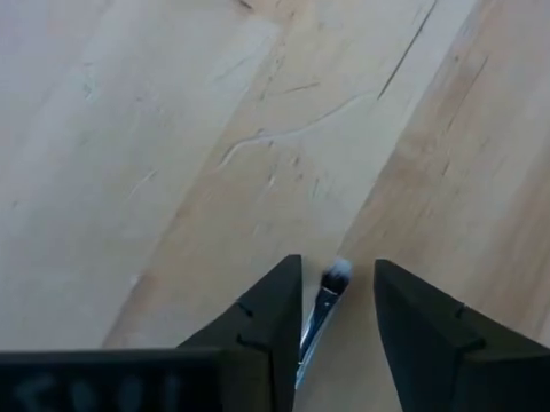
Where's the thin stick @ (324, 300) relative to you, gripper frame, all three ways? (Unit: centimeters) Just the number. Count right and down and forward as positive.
(-0.5, +0.2, -1.0)
